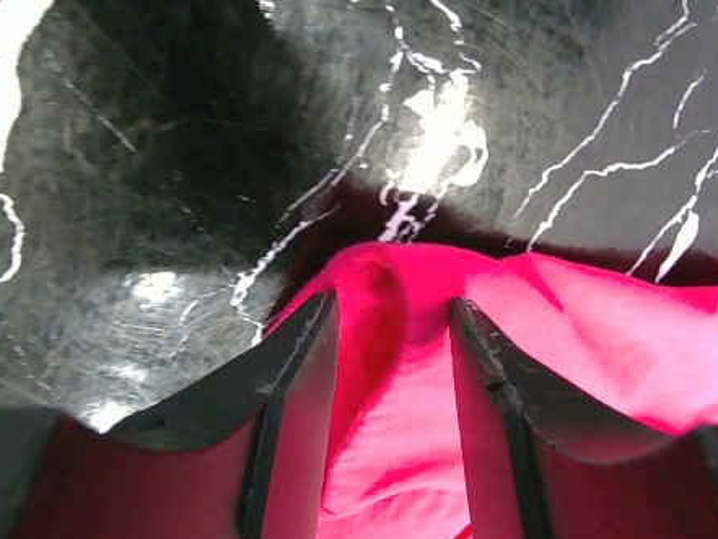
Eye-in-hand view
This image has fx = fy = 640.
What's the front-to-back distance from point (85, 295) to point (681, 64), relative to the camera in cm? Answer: approximately 2.5 centimetres
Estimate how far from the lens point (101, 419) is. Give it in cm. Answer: approximately 16.1 centimetres
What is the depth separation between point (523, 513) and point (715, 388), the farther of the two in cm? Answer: approximately 18.0 centimetres
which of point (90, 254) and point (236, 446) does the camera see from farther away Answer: point (90, 254)
